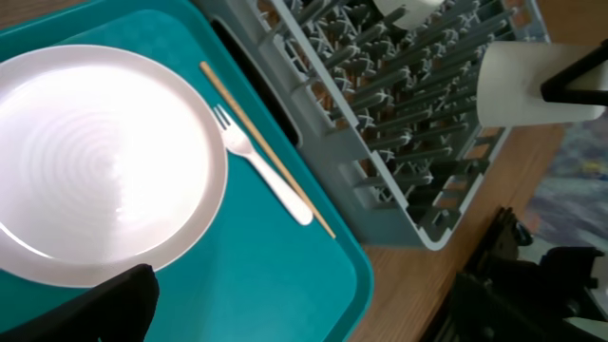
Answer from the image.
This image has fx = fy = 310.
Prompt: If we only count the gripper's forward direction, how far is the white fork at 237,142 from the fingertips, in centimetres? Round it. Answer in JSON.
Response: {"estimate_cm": 22}

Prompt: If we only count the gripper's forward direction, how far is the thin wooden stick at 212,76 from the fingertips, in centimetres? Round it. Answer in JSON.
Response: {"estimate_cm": 24}

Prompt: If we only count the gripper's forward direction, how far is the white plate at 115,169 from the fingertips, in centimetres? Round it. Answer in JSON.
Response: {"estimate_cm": 16}

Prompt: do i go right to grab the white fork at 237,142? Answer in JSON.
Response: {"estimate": false}

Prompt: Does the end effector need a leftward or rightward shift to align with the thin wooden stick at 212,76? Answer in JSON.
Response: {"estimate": "left"}

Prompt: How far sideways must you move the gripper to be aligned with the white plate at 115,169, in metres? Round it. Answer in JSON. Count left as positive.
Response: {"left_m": 0.16}

